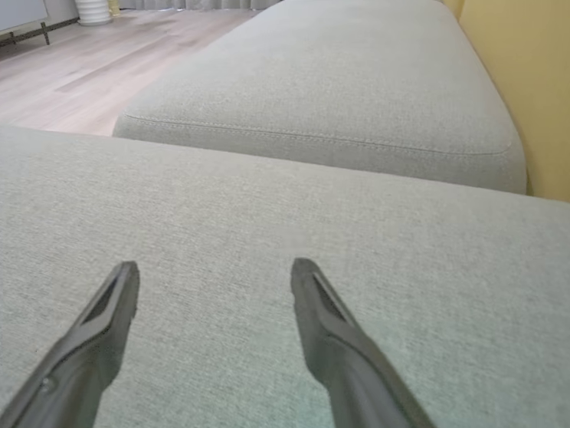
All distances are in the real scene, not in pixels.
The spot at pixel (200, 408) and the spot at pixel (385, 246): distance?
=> My estimate is 14.2 cm.
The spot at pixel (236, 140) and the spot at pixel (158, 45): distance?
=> My estimate is 224.7 cm.
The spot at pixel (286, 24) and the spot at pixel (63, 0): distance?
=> My estimate is 308.6 cm.
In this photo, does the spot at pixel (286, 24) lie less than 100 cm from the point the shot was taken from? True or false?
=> True.
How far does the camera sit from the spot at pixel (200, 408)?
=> About 14.0 cm.
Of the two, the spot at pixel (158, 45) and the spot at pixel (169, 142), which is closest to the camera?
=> The nearer one is the spot at pixel (169, 142).
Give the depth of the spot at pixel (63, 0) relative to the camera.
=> That's 292.3 cm.
